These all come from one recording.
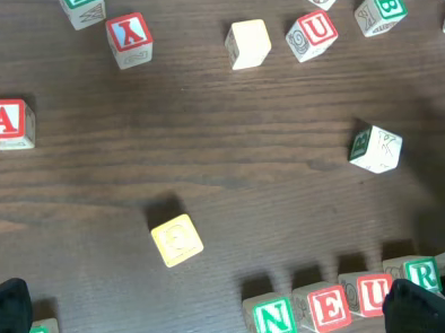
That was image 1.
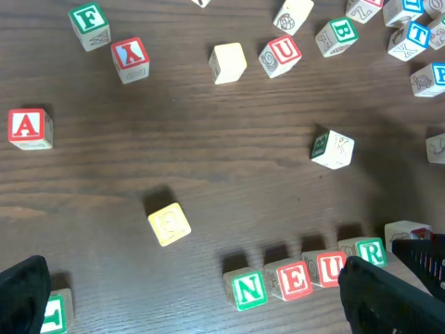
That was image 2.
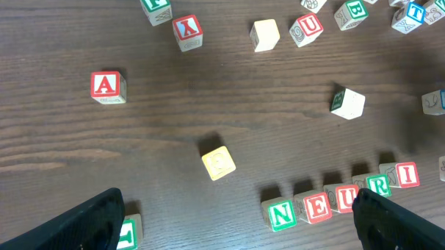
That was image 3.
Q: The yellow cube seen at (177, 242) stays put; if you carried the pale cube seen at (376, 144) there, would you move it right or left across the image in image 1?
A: Left.
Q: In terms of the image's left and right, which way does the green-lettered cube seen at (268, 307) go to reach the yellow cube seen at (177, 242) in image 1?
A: Left.
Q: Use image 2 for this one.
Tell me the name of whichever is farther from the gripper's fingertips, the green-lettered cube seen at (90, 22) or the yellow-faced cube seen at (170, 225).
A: The green-lettered cube.
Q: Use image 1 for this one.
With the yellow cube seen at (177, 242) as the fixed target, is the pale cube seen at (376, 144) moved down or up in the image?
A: Down.
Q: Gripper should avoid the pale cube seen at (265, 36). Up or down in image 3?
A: Down.
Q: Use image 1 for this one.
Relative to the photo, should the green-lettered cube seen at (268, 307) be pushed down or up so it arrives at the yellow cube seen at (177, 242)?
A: Up.
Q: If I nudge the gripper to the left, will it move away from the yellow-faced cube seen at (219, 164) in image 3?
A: No.
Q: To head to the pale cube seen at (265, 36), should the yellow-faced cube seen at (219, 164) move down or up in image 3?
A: Up.
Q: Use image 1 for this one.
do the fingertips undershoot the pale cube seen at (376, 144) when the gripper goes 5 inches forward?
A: Yes.
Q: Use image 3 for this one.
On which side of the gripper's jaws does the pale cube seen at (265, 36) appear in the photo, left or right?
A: Right.
